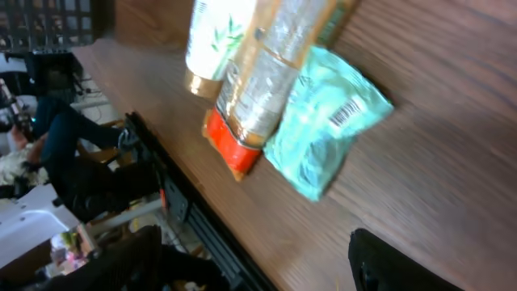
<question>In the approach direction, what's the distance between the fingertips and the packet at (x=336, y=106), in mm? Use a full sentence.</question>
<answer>The remaining forward travel before the fingers are even with the packet at (x=336, y=106) is 125 millimetres.</answer>
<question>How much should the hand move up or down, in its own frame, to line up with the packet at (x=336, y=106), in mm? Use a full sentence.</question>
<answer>The up/down offset of the packet at (x=336, y=106) from the tool axis, in the gripper frame, is 14 millimetres up.</answer>
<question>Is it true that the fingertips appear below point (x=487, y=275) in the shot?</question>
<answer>No.</answer>
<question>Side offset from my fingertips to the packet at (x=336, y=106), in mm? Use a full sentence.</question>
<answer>Lining my fingers up with the packet at (x=336, y=106) takes a sideways move of 61 millimetres to the right.</answer>
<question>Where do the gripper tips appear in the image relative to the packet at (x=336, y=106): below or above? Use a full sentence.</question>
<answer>The gripper tips appear below the packet at (x=336, y=106) in the image.</answer>
